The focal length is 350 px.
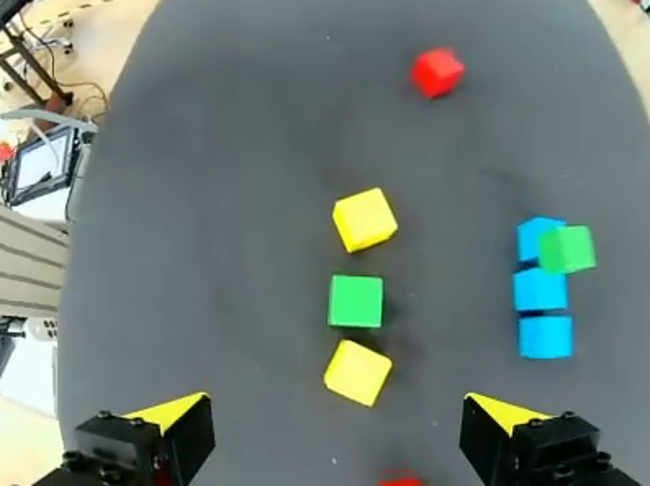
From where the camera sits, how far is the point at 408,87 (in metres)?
0.28

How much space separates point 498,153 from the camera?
10.41 inches

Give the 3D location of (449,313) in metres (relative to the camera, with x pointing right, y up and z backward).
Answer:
(0.087, -0.049, -0.228)

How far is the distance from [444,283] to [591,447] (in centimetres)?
18.2

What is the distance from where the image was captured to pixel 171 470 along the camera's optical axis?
0.07 meters

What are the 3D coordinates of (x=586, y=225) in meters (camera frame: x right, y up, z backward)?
(0.239, 0.024, -0.253)

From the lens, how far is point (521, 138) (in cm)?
27.1

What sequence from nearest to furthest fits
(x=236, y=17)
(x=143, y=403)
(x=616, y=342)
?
(x=143, y=403), (x=616, y=342), (x=236, y=17)

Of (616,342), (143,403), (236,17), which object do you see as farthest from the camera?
(236,17)

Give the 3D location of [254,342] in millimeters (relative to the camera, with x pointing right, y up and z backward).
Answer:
(-47, -65, -219)

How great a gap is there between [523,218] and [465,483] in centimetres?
21.6

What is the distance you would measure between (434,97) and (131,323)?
0.30 m

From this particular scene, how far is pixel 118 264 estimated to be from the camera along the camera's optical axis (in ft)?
0.75

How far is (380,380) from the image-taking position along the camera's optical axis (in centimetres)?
18.7

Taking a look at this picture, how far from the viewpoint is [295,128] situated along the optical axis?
0.852 ft

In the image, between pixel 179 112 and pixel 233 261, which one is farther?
pixel 179 112

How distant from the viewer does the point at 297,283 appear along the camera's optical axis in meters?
0.23

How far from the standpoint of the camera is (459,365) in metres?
0.22

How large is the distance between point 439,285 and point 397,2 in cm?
30.8

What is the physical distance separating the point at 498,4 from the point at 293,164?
1.183 feet

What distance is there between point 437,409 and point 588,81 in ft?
1.39

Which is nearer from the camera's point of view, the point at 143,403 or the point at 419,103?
the point at 143,403

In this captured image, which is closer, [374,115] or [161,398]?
[161,398]
